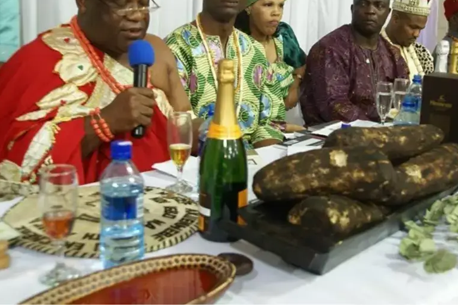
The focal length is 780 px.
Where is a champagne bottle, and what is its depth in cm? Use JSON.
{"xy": [223, 163], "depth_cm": 132.6}
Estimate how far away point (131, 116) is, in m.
1.751
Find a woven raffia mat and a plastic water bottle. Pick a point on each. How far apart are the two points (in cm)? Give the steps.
Woven raffia mat: pixel (85, 230), depth ~ 134.9 cm
Plastic water bottle: pixel (121, 209), depth ~ 122.8 cm
Offset in the image plane ~ 10.3 cm
Depth offset = 134.9 - 122.8 = 12.1 cm
Total distance = sqrt(offset in the image plane**2 + depth offset**2) = sqrt(10.3**2 + 12.1**2) = 15.9 cm
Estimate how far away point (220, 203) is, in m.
1.335
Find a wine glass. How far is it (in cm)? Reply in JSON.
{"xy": [59, 216], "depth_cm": 117.8}
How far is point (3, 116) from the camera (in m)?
1.872
